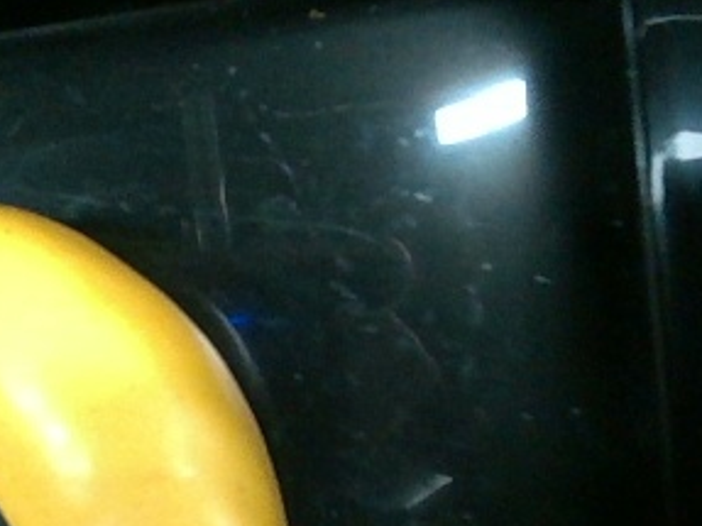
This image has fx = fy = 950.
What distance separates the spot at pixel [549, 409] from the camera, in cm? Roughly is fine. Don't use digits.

Eighteen centimetres.

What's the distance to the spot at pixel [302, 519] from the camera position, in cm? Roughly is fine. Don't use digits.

Seventeen centimetres.

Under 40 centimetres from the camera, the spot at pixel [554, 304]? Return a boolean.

True

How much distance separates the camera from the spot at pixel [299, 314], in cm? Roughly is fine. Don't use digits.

Seventeen centimetres.

